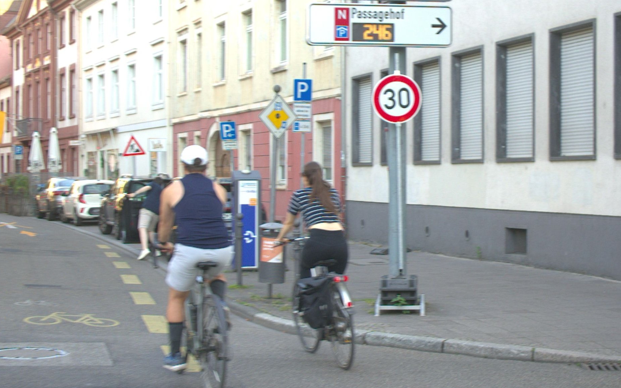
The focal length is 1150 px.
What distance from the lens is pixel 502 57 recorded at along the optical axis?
19.8 m

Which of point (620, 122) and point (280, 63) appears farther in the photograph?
point (280, 63)

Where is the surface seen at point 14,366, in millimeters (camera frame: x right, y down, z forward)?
(-2294, 1326, 8881)

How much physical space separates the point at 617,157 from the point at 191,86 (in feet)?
92.1

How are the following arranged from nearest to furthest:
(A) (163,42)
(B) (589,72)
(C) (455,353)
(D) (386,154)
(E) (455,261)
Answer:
(C) (455,353)
(B) (589,72)
(E) (455,261)
(D) (386,154)
(A) (163,42)

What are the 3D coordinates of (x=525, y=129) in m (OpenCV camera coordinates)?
(3.62, -1.09, 19.31)

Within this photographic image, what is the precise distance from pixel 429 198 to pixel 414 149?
1.71m

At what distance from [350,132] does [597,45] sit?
428 inches

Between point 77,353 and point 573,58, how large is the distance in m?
10.7

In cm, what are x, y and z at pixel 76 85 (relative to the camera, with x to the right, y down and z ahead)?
(-1274, -584, 6229)

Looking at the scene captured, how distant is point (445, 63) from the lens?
2244 cm

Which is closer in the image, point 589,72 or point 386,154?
point 589,72

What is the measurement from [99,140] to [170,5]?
12819 millimetres

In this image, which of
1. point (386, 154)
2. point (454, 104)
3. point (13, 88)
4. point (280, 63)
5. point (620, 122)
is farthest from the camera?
point (13, 88)

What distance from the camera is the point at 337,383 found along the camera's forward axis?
8.72m

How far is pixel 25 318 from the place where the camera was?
40.3 ft

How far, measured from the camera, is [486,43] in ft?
67.1

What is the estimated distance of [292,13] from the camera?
32122 mm

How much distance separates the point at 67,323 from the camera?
1200 cm

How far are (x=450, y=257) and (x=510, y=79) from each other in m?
3.59

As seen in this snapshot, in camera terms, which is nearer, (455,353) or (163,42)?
(455,353)

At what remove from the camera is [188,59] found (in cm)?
4342

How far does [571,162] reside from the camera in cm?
1758
